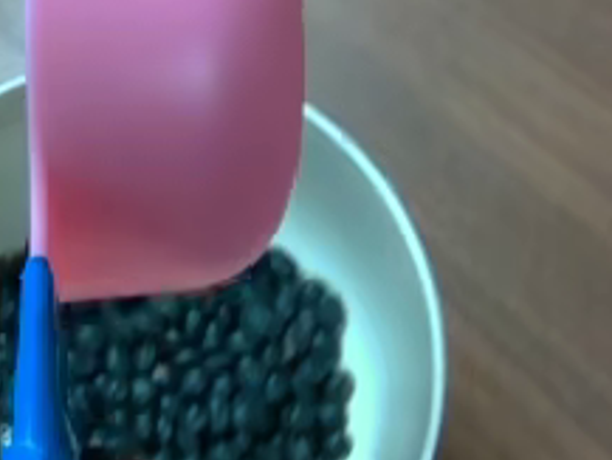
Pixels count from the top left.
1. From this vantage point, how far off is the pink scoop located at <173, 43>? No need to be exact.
10 cm
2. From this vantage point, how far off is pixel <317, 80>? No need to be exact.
37 cm
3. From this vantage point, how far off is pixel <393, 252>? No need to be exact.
25 cm
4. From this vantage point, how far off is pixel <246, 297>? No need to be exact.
29 cm
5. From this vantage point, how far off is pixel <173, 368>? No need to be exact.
28 cm
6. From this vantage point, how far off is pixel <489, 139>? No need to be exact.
36 cm
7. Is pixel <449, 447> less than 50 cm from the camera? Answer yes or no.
yes
